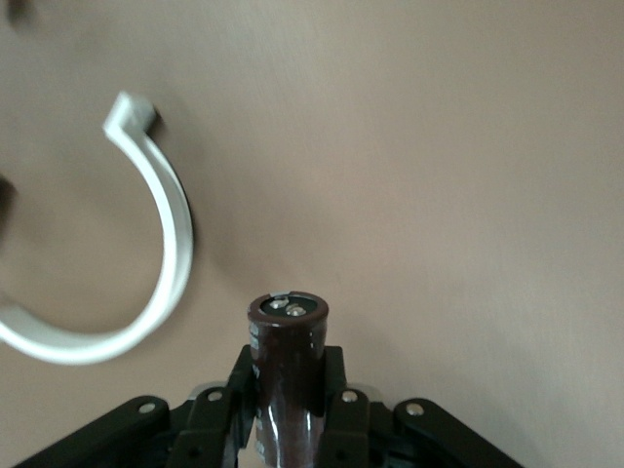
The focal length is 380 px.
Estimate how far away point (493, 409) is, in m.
0.239
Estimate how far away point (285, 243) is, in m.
0.239
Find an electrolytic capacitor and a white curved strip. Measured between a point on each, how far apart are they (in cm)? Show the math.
Electrolytic capacitor: pixel (287, 321), depth: about 12.9 cm
White curved strip: pixel (44, 341), depth: about 25.1 cm
Gap across the image: about 17.7 cm
Depth gap = 25.1 - 12.9 = 12.2 cm
Total distance = sqrt(gap across the image^2 + depth gap^2) = sqrt(17.7^2 + 12.2^2) = 21.5 cm
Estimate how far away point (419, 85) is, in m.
0.216
